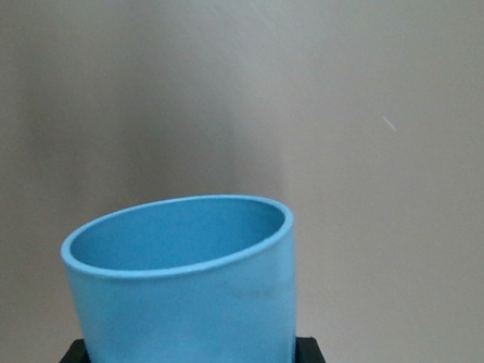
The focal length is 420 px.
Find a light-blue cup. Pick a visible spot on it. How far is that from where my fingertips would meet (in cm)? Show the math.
Where the fingertips would meet: at (196, 359), depth ≈ 16.4 cm
Light-blue cup: at (181, 283), depth ≈ 10.8 cm
Ahead = object depth - fingertip depth = 10.8 - 16.4 = -5.6 cm
Right of the fingertips ≈ 0.0 cm
Down from the fingertips ≈ -4.0 cm
Total distance = √(ahead² + right² + down²) = √((-5.6)² + 0.0² + (-4.0)²) = 6.9 cm
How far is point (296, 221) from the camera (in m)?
0.24
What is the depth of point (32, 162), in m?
0.24
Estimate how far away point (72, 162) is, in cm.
23.7
